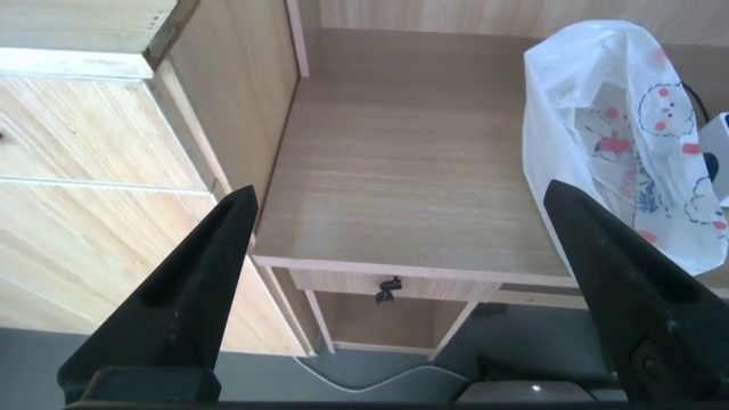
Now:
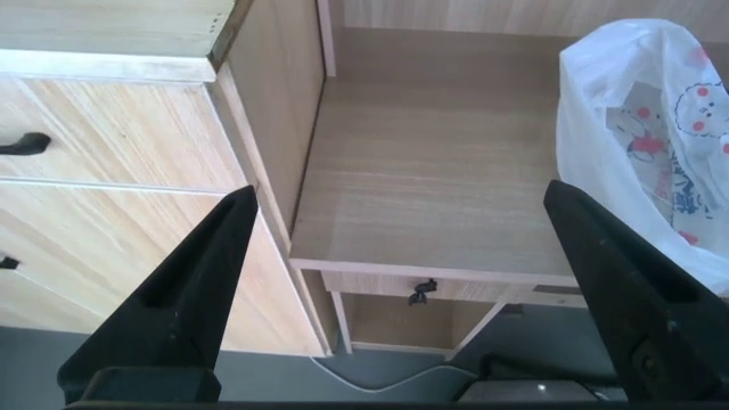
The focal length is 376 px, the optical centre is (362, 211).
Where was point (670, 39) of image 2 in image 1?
[632, 40]
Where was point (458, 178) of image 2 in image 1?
[425, 177]
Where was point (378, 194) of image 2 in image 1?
[345, 192]
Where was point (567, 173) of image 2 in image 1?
[531, 172]
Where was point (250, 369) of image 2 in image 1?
[232, 369]
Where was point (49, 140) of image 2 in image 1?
[1, 136]
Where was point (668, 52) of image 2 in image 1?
[631, 54]
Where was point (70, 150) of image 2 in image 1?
[23, 146]
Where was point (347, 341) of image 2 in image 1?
[329, 340]
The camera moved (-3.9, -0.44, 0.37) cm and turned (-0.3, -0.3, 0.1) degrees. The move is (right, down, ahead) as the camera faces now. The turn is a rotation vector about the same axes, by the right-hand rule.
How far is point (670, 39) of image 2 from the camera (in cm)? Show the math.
Same point in image 1: (632, 40)
Lens distortion: small
Corrected for the turn = (632, 40) rotated by (0.3, 0.3, -0.1) degrees = (635, 36)
Disparity in x = 635 - 670 = -35 px
Pixels from centre = 635 - 362 = 273 px
Depth = (focal length * move right - pixels from centre * move ahead) / disparity = (376 * (-3.9) - 273 * 0.37) / (-35) = (-1466.4 - 101.01) / (-35) = -1567.41 / (-35) = 44.8 cm
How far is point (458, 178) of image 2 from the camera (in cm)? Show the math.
Same point in image 1: (425, 177)
Lens distortion: small
Corrected for the turn = (425, 177) rotated by (0.3, 0.3, -0.1) degrees = (427, 175)
Disparity in x = 427 - 458 = -31 px
Pixels from centre = 427 - 362 = 65 px
Depth = (focal length * move right - pixels from centre * move ahead) / disparity = (376 * (-3.9) - 65 * 0.37) / (-31) = (-1466.4 - 24.05) / (-31) = -1490.45 / (-31) = 48.1 cm
